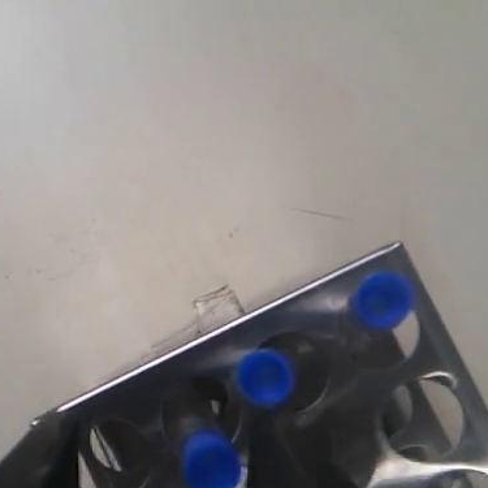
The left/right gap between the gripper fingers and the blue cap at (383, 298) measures 4.6 centimeters to the right.
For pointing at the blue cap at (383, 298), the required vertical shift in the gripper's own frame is up.
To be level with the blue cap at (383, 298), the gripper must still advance 2.5 centimeters.
